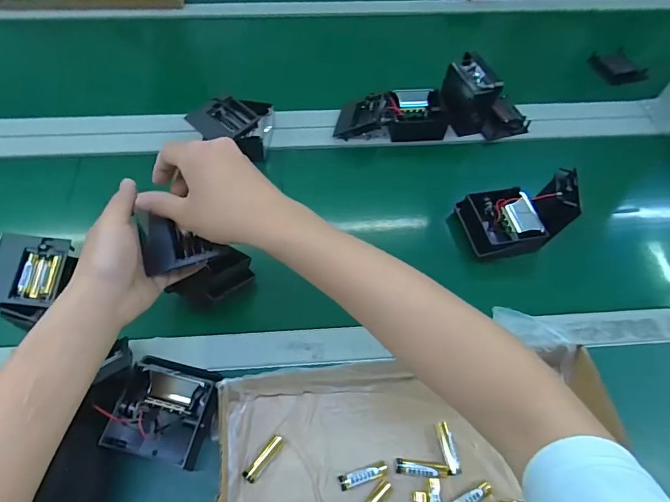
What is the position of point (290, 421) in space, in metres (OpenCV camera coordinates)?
(-0.047, 0.179, 0.449)

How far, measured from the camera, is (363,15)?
105.7 centimetres

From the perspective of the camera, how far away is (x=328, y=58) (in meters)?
1.180

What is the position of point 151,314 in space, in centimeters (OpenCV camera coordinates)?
(-22.8, 7.9, 52.1)

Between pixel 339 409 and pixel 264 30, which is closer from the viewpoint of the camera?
pixel 339 409

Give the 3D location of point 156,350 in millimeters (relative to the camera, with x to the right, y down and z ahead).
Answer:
(-200, 111, 469)

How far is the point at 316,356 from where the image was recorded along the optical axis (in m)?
0.486

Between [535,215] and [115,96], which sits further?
[115,96]

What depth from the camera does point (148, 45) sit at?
3.653 feet

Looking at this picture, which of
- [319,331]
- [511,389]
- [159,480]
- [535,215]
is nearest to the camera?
[511,389]

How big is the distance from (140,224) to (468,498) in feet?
1.354

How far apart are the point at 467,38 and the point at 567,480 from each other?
41.72 inches

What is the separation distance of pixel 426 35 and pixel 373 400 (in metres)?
0.931

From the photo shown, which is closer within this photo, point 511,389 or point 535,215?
point 511,389

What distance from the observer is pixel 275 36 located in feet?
3.748

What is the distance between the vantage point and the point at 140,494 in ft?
1.280

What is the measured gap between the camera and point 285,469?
425 mm

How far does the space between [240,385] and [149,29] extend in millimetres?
1045

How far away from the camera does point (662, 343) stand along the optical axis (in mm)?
528

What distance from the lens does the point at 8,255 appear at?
1.551 feet

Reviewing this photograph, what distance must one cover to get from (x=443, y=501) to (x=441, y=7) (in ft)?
3.322

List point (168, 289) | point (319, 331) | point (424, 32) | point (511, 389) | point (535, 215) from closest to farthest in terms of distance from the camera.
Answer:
point (511, 389), point (168, 289), point (319, 331), point (535, 215), point (424, 32)

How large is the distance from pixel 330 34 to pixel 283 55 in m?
0.140
